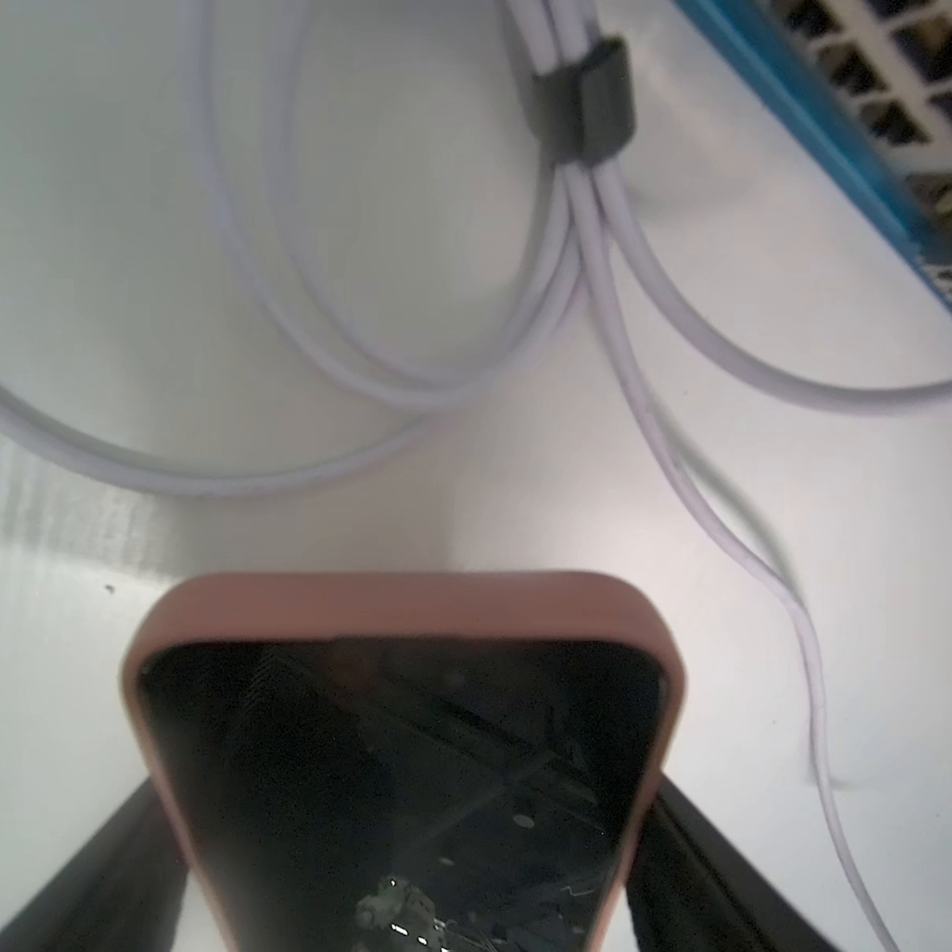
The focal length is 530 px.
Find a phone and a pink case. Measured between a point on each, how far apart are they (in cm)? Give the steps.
Phone: pixel (470, 765), depth ≈ 7.7 cm
Pink case: pixel (539, 606), depth ≈ 6.4 cm
Gap in the image plane ≈ 2.5 cm
Depth gap = 7.7 - 6.4 = 1.3 cm
Distance = √(gap in the image plane² + depth gap²) = √(2.5² + 1.3²) = 2.8 cm
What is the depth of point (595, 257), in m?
0.10
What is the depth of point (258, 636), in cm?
6.4
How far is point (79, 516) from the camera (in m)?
0.11
